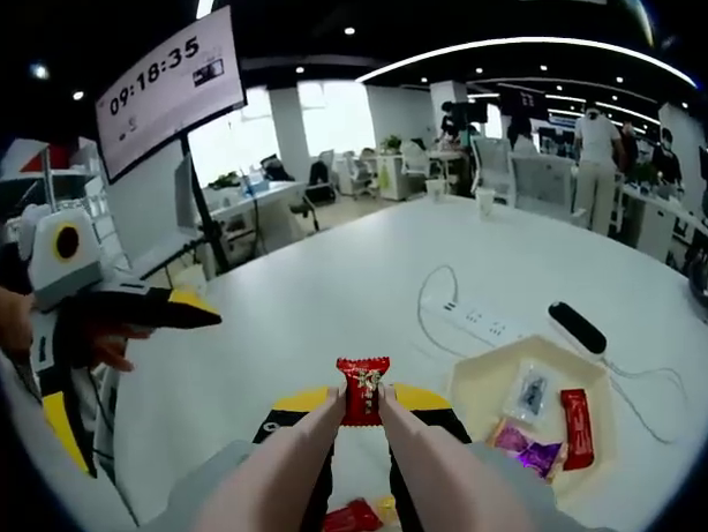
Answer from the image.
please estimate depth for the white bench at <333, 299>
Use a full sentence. From where the picture was taken, the white bench at <333, 299> is about 0.424 metres away.
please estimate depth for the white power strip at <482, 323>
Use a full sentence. From where the picture was taken, the white power strip at <482, 323> is about 0.305 metres away.
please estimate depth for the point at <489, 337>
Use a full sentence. From where the picture was taken, the point at <489, 337> is about 0.280 metres away.
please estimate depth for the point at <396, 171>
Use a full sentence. From where the picture was taken, the point at <396, 171> is about 3.558 metres away.
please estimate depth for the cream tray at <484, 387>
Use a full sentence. From where the picture was taken, the cream tray at <484, 387> is about 0.212 metres away.
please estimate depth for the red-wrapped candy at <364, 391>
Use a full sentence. From where the picture was taken, the red-wrapped candy at <364, 391> is about 0.113 metres away.
